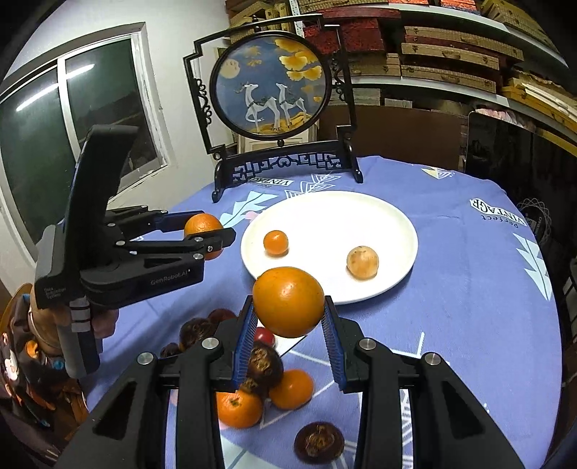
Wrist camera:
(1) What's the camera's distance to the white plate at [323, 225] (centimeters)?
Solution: about 37.7 centimeters
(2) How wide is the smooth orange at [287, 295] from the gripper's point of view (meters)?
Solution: about 0.035 meters
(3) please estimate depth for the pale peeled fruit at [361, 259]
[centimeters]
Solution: about 25.8 centimeters
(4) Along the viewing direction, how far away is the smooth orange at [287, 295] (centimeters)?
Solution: about 10.0 centimeters
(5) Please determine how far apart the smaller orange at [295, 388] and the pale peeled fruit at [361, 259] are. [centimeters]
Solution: about 16.4 centimeters
